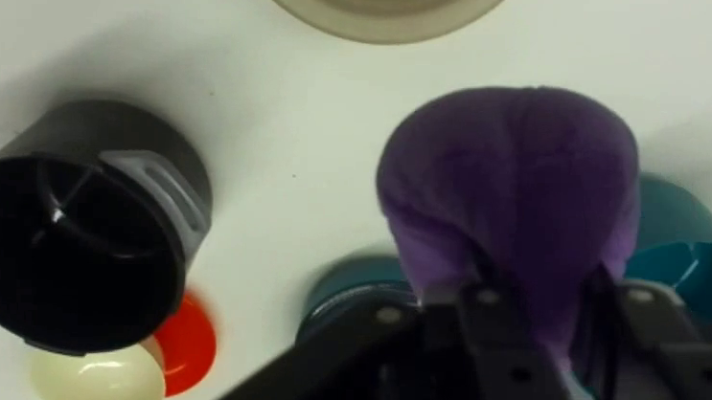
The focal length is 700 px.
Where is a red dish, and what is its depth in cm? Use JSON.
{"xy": [191, 343], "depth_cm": 44.9}
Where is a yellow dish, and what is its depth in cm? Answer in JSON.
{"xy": [100, 388], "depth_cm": 43.6}
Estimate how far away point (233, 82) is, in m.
0.385
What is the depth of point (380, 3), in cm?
33.9
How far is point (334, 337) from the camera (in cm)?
11.4
